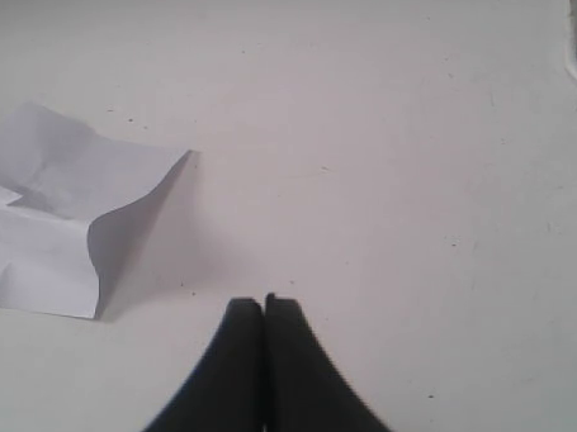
[request] What's the range from the camera to the crumpled paper at (31, 212)?
1: 78.5 centimeters
2: 46.6 centimeters
3: 27.7 centimeters
[reply] 3
[request] What's the range from the camera to the spot at pixel (379, 408)?
1: 24.9 centimeters
2: 14.2 centimeters
[reply] 1
[request] What's the range from the camera to the spot at pixel (245, 105)?
1: 89.5 centimeters
2: 58.0 centimeters
3: 37.6 centimeters
4: 138.0 centimeters
[reply] 3
[request] What's the range from the camera to the spot at pixel (161, 28)?
1: 43.7 centimeters
2: 30.5 centimeters
[reply] 1
[request] What's the range from the camera to the spot at pixel (147, 134)?
1: 9.8 centimeters
2: 18.7 centimeters
3: 5.2 centimeters
4: 35.5 centimeters
[reply] 4
[request] What's the range from the camera to the spot at pixel (306, 57)?
1: 161.0 centimeters
2: 65.3 centimeters
3: 41.6 centimeters
4: 102.5 centimeters
[reply] 3
